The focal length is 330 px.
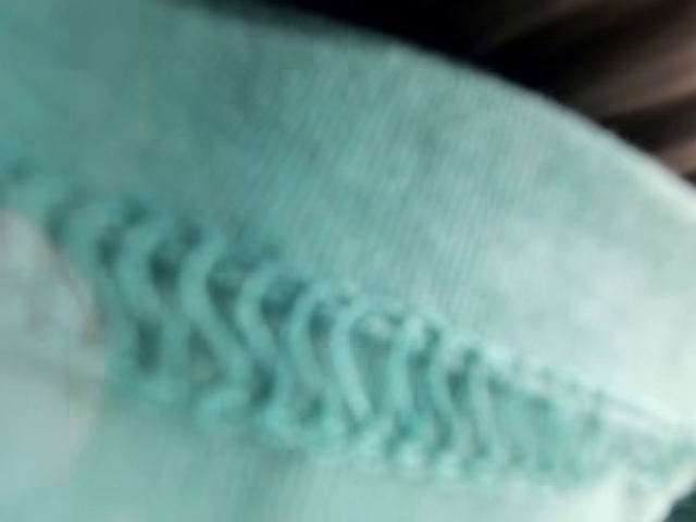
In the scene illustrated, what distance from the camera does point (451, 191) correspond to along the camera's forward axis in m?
0.07

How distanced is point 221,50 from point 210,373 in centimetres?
6.1

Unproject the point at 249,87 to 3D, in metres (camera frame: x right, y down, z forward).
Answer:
(-0.022, -0.037, 0.067)

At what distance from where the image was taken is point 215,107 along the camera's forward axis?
0.07 meters

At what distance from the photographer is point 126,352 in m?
0.05

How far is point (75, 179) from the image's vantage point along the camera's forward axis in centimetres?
4.7

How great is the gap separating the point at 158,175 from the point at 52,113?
15 mm

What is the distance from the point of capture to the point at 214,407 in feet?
0.16

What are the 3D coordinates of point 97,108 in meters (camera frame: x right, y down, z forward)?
(-0.037, -0.023, 0.047)

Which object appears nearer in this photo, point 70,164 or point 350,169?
point 70,164

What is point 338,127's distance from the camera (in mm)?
71

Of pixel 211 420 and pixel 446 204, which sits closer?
pixel 211 420

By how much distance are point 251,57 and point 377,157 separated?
3.2 centimetres

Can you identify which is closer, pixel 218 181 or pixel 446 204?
pixel 218 181

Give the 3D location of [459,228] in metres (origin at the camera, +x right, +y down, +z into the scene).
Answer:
(0.022, -0.009, 0.072)

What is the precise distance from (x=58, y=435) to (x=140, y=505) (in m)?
0.02

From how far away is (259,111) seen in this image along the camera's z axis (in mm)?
68

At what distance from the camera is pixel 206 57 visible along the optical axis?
0.06 meters

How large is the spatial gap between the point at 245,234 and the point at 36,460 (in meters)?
0.04

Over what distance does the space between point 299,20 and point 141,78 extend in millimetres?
32

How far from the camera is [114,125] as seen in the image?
4.9 cm
